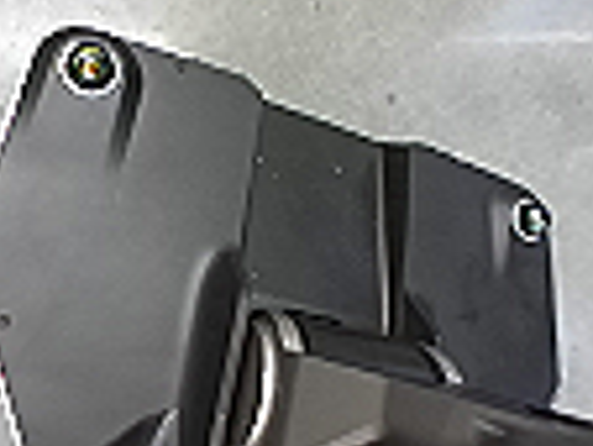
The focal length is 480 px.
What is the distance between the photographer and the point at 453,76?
1030 millimetres

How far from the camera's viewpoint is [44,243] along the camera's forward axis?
1.202ft

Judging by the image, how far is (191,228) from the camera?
423 mm

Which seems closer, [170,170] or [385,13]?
[170,170]

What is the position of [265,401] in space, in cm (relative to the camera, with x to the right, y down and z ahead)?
(-2.3, 12.7, 34.0)

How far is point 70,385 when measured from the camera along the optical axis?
35.0 cm

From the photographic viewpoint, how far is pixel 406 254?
544 millimetres

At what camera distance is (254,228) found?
486 mm

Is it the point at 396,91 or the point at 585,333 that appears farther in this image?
the point at 585,333

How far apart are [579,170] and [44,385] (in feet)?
3.896

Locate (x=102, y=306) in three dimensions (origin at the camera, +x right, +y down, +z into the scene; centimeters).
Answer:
(-15.9, 6.9, 37.4)

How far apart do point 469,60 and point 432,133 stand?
198mm

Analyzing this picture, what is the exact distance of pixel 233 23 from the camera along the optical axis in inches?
32.61

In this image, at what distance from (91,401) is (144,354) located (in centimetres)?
5.2

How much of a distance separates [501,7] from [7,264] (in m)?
1.130

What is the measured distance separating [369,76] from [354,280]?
0.540m

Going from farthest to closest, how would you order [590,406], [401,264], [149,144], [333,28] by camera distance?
[590,406]
[333,28]
[401,264]
[149,144]

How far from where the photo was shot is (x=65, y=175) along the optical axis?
38.6 centimetres

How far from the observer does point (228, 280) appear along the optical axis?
41.7cm

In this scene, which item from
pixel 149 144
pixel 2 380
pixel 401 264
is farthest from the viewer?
pixel 401 264

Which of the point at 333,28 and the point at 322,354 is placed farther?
the point at 333,28

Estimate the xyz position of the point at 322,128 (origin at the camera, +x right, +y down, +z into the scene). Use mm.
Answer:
(30, -116, 590)

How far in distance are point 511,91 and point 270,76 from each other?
0.567 m
